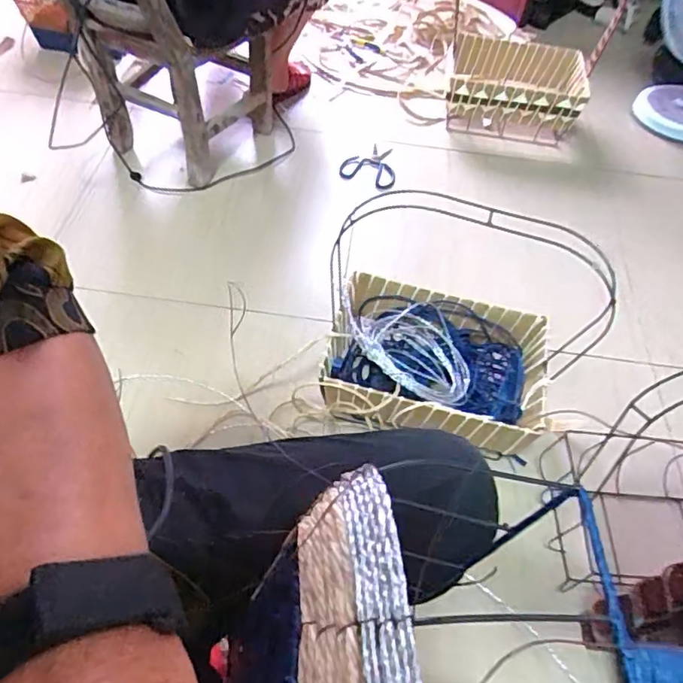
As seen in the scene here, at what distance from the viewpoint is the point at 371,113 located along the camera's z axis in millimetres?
1531

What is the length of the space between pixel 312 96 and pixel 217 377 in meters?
0.917

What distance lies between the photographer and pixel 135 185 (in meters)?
1.252

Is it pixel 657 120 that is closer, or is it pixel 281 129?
pixel 281 129

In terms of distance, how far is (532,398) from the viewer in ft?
2.776

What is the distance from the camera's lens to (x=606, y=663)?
0.745 m

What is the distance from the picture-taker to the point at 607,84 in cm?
164.2

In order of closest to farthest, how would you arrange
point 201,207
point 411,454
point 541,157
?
point 411,454 → point 201,207 → point 541,157

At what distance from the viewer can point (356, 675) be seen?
0.668ft

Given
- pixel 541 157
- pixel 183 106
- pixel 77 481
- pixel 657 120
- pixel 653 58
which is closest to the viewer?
pixel 77 481

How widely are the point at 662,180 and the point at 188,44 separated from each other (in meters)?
1.101

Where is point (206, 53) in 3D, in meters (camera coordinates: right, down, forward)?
(-0.255, -0.544, 1.044)

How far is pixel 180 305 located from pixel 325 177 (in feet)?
1.636

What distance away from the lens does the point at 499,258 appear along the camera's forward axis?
0.879m

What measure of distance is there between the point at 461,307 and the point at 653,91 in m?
1.175

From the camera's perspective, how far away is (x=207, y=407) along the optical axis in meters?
0.936

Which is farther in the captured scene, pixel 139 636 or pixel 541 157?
pixel 541 157

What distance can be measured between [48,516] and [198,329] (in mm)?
834

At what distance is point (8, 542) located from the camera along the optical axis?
0.590ft

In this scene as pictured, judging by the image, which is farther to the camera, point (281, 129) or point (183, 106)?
point (281, 129)

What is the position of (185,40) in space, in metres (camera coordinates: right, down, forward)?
(-0.287, -0.553, 1.017)

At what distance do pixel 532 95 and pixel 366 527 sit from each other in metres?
1.374

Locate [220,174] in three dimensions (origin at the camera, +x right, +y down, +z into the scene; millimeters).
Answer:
(-273, -375, 1245)
